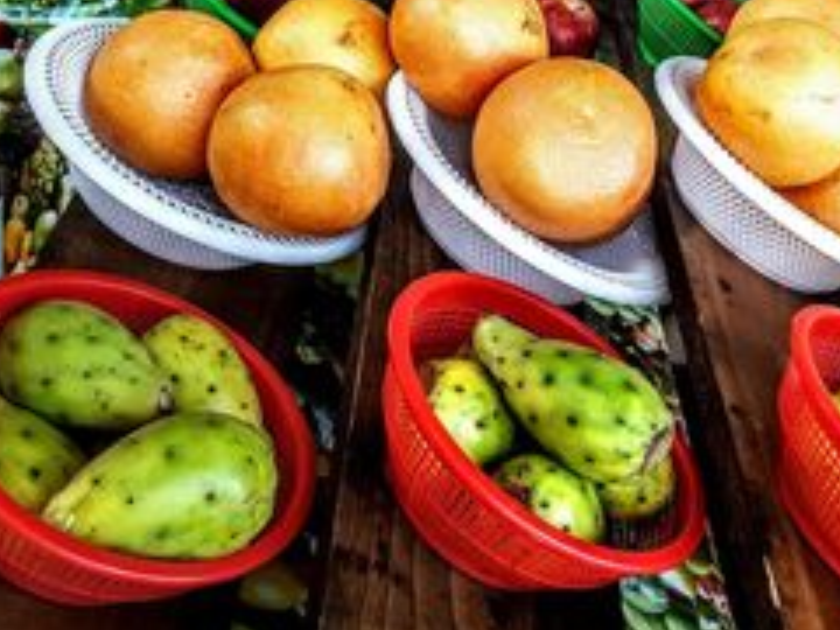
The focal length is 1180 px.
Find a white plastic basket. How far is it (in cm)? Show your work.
Location: (141, 194)
Edges: (26, 71), (320, 264)
Size in pixels = √((320 - 26)² + (264 - 71)²) = 352 px
Physical size ≈ 18.7 cm
Distance = focal length · physical size / size in pixels = 1180 · 18.7 / 352 = 62.7 cm
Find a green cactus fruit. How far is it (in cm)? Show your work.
Location: (173, 491)
Edges: (47, 516), (274, 470)
Size in pixels = √((274 - 47)² + (516 - 470)²) = 232 px
Physical size ≈ 9.0 cm
Distance = focal length · physical size / size in pixels = 1180 · 9.0 / 232 = 45.8 cm
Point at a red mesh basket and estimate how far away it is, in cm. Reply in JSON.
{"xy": [29, 530], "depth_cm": 43.1}
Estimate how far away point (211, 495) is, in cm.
45.7
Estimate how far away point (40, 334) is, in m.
0.495
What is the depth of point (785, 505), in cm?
54.4
